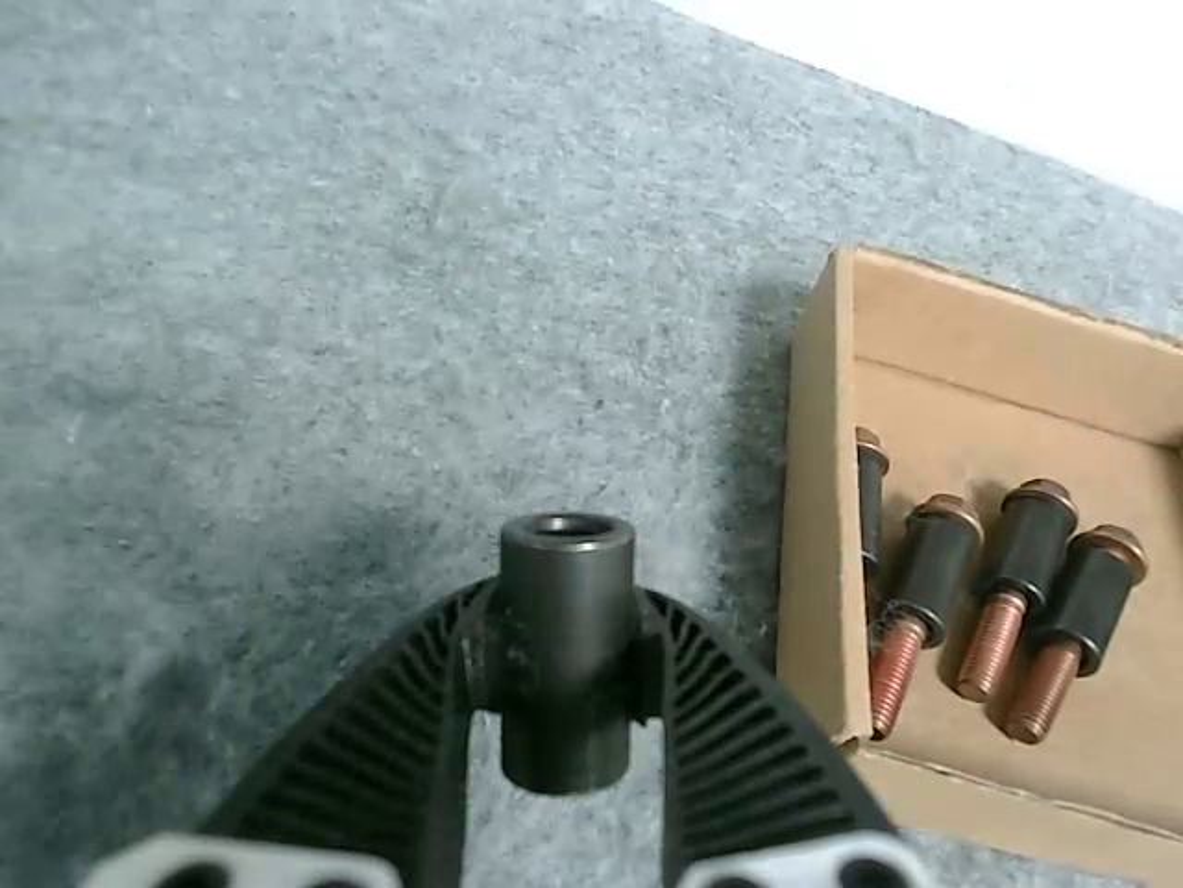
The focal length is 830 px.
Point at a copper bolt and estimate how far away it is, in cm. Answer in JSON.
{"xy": [1058, 665], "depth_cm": 21.0}
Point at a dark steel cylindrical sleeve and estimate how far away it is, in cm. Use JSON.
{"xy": [568, 609], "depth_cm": 11.2}
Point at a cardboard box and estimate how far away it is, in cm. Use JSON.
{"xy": [987, 387], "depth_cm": 27.8}
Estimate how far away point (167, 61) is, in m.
0.282
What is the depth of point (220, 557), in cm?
18.5
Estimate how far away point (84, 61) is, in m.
0.271
